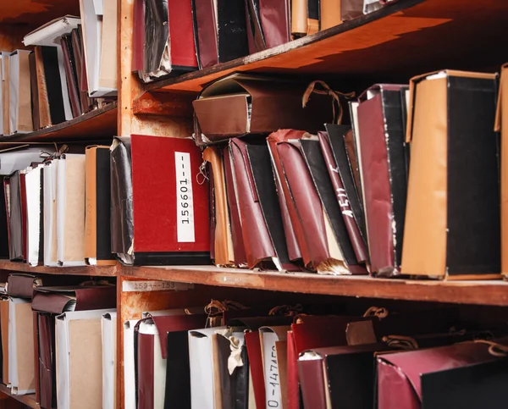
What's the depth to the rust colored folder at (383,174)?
1.674 m
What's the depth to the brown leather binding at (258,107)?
2.040 m
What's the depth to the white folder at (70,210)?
2.540 m
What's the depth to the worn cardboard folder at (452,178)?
1.589 m
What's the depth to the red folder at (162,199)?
2.279 m
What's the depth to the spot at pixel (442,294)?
1.558 m
